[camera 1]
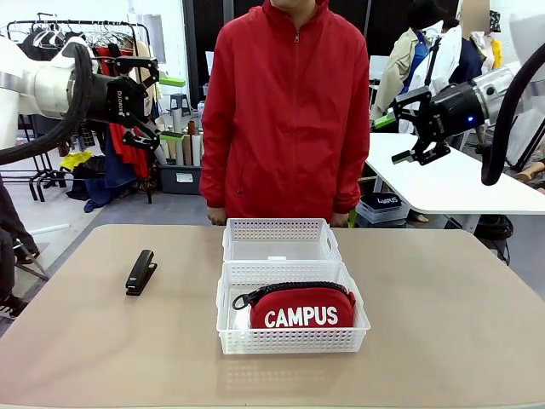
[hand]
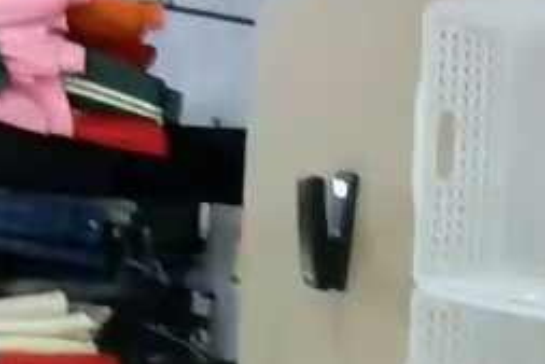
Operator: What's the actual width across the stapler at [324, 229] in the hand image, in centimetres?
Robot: To grasp the stapler at [324, 229] in the hand image, the gripper must open about 5.4 centimetres.
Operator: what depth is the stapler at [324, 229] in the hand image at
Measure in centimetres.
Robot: Relative to the camera, the stapler at [324, 229] in the hand image sits at a depth of 76.3 centimetres.
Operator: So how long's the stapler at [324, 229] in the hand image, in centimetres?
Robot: The object referred to as the stapler at [324, 229] in the hand image is roughly 12.0 centimetres long.
